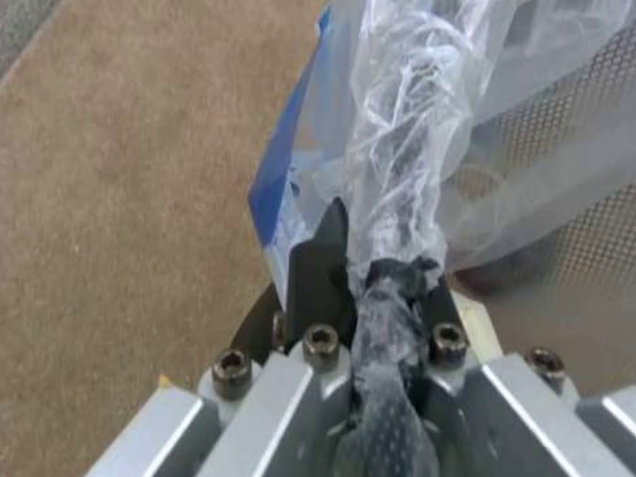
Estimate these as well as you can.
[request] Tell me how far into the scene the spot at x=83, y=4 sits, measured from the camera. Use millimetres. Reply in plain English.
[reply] From the lens, the spot at x=83, y=4 is about 572 millimetres away.
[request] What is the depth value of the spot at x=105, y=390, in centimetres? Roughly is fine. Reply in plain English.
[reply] Seen from the camera, the spot at x=105, y=390 lies at a depth of 37 centimetres.
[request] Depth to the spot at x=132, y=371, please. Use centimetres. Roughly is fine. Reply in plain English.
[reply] From the viewpoint of this photo, the spot at x=132, y=371 is 38 centimetres away.
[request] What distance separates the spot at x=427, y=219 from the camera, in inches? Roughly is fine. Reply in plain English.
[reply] The estimated depth of the spot at x=427, y=219 from the camera is 5 inches.
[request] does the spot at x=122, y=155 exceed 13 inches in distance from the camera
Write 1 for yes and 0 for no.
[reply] 1
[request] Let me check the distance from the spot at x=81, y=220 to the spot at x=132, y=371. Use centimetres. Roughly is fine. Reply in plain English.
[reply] The actual distance between the spot at x=81, y=220 and the spot at x=132, y=371 is close to 13 centimetres.
